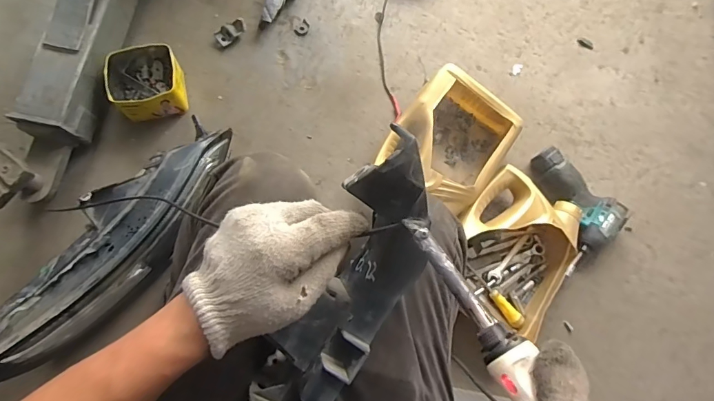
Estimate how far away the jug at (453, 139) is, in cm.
82.8
